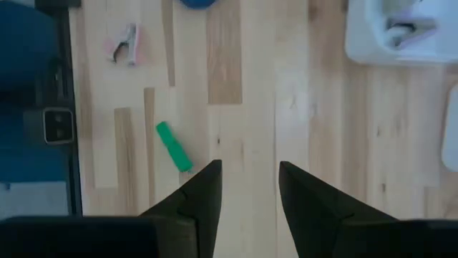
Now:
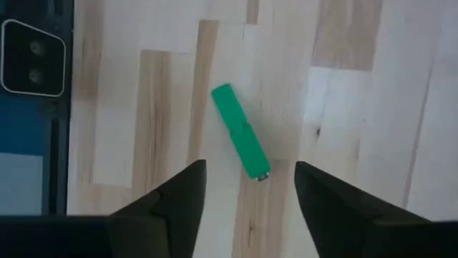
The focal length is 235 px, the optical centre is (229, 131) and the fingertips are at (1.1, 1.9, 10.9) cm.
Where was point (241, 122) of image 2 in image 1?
[172, 141]
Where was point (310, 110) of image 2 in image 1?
[212, 130]
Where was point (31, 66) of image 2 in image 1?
[57, 128]
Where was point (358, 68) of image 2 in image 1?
[235, 102]
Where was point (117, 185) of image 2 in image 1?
[109, 187]
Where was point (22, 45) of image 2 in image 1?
[52, 119]
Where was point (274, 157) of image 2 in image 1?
[196, 158]
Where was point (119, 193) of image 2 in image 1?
[112, 192]
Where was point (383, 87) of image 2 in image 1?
[251, 111]
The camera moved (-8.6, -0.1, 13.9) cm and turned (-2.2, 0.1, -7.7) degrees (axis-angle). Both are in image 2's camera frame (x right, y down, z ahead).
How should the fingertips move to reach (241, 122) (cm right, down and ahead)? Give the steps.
In image 1: (172, 141)
Lens distortion: small
Without the rotation = (172, 141) rotated by (2.2, -0.1, 7.7) degrees = (171, 124)
Disparity in x = 171 - 241 = -70 px
Pixels from centre = 171 - 229 = -58 px
Depth = (focal length * move right - pixels from centre * move ahead) / disparity = (235 * (-8.6) - (-58) * 13.9) / (-70) = (-2021 - (-806.2)) / (-70) = -1214.8 / (-70) = 17.4 cm
Right of the camera = (x - centre x) * depth / focal length = (241 - 229) * 17.4 / 235 = 0.9 cm
Down from the camera = (y - centre y) * depth / focal length = (122 - 131) * 17.4 / 235 = -0.7 cm
Offset = (right, down, depth) - fingertips = (0.9, -0.7, 17.4) - (1.1, 1.9, 10.9) = (-0.2, -2.6, 6.5) cm
Would closing now pinch that exact spot? no
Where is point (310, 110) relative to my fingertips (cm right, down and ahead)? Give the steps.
In image 1: (212, 130)
Lens distortion: small
Without the rotation = (212, 130) rotated by (2.2, -0.1, 7.7) degrees = (212, 119)
Disparity in x = 212 - 310 = -98 px
Pixels from centre = 212 - 229 = -17 px
Depth = (focal length * move right - pixels from centre * move ahead) / disparity = (235 * (-8.6) - (-17) * 13.9) / (-98) = (-2021 - (-236.3)) / (-98) = -1784.7 / (-98) = 18.2 cm
Right of the camera = (x - centre x) * depth / focal length = (310 - 229) * 18.2 / 235 = 6.3 cm
Down from the camera = (y - centre y) * depth / focal length = (110 - 131) * 18.2 / 235 = -1.6 cm
Offset = (right, down, depth) - fingertips = (6.3, -1.6, 18.2) - (1.1, 1.9, 10.9) = (5.2, -3.5, 7.3) cm
Would closing now pinch that exact spot? no
